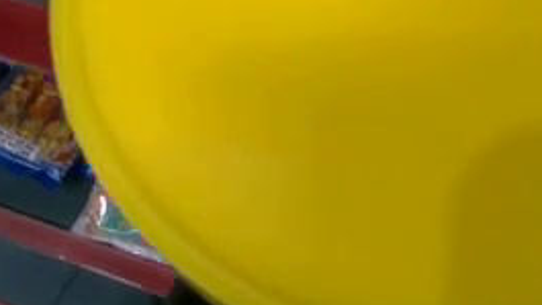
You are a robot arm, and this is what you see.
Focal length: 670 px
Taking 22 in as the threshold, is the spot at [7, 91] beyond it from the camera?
yep

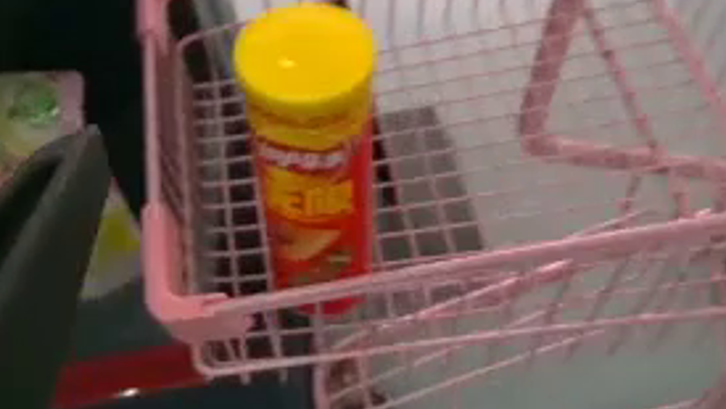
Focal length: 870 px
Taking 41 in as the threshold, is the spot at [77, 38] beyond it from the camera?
nope

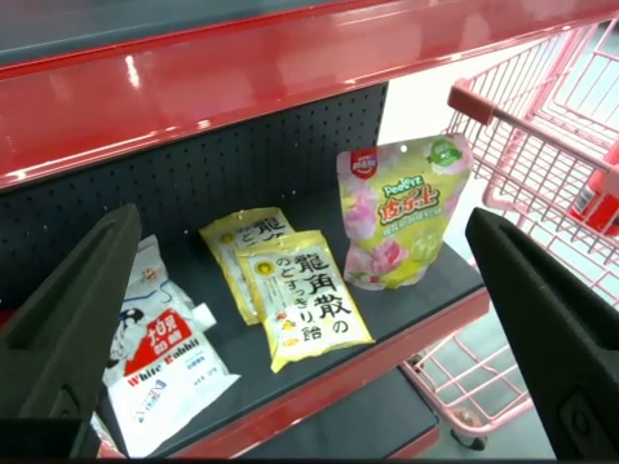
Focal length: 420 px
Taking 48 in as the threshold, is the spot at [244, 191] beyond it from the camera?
nope

